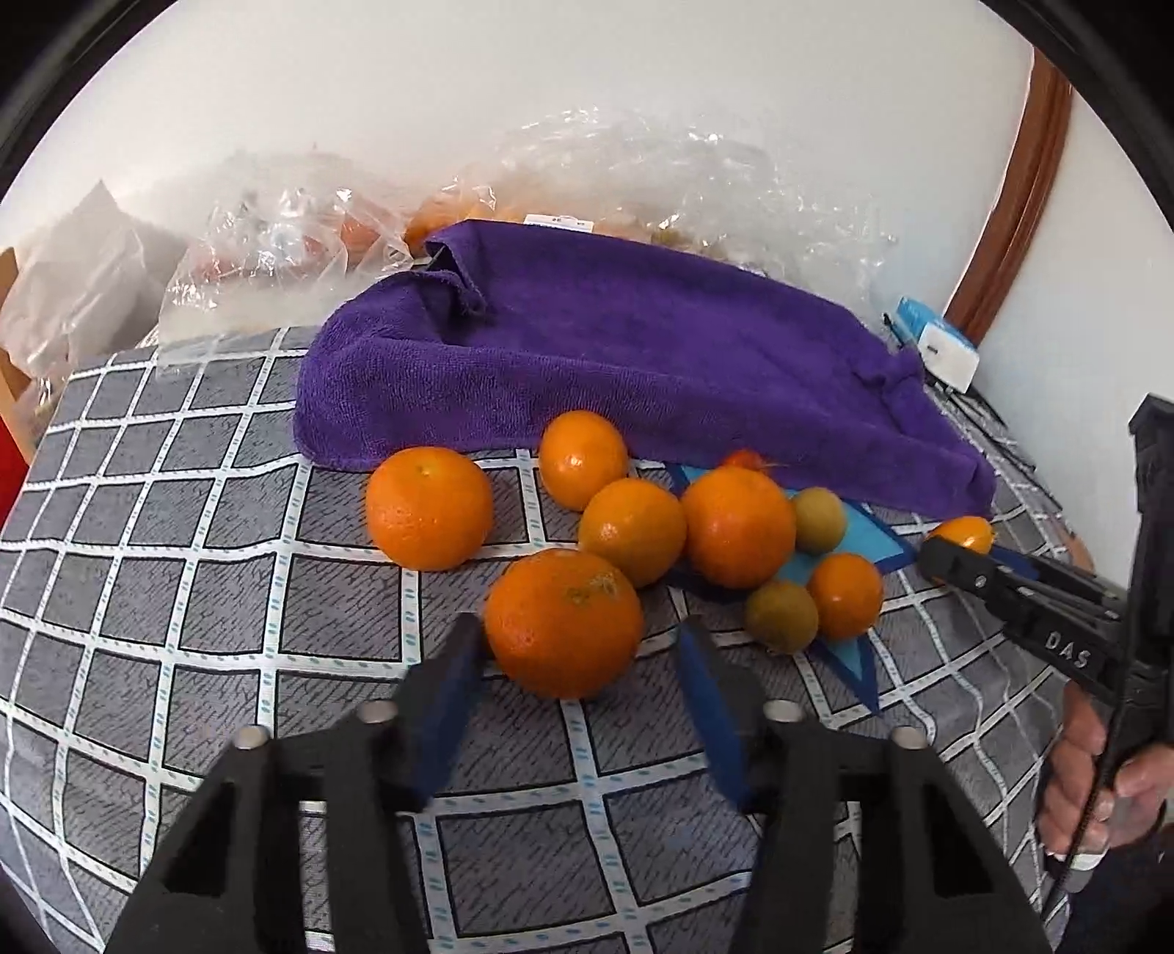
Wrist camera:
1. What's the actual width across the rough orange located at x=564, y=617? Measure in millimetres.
38 millimetres
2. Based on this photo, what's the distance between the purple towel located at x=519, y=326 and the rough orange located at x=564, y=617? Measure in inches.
7.1 inches
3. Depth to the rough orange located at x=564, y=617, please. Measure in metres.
0.103 metres
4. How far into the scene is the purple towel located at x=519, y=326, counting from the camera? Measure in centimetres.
23.1 centimetres
